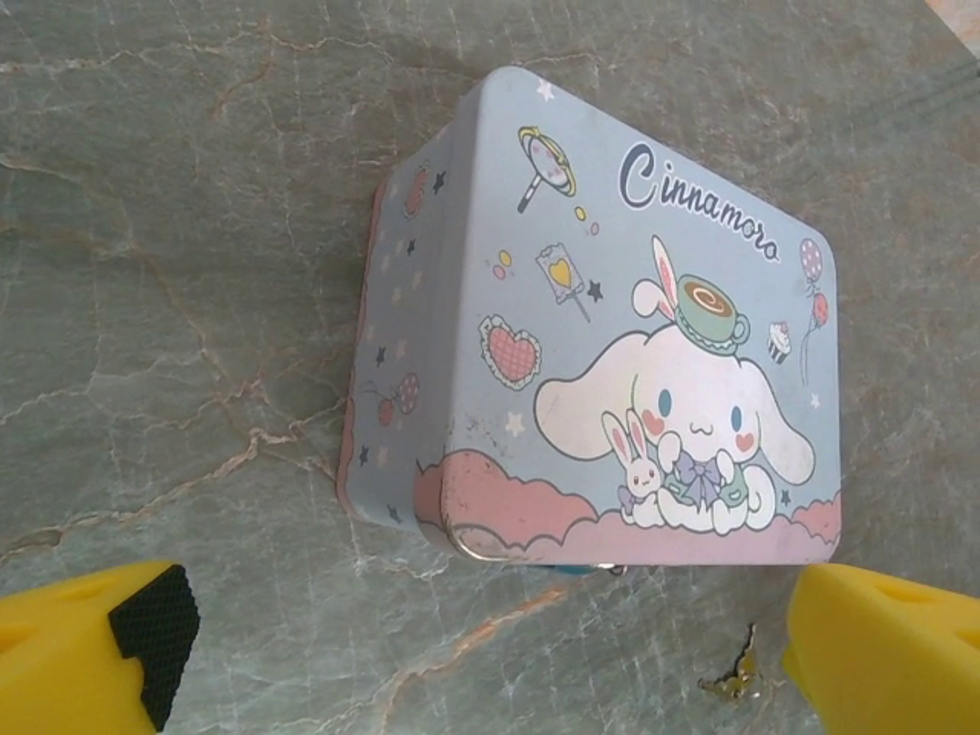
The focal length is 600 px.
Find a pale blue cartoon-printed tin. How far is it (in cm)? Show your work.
Location: (593, 382)
Edge pixels: (581, 563), (635, 132)
Apparent size = √((635 - 581)² + (563 - 132)²) = 434 px
Physical size ≈ 12.7 cm
Depth = focal length · physical size / apparent size = 600 · 12.7 / 434 = 17.6 cm
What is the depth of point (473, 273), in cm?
14.5
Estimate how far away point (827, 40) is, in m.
0.435
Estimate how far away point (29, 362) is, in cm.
15.6
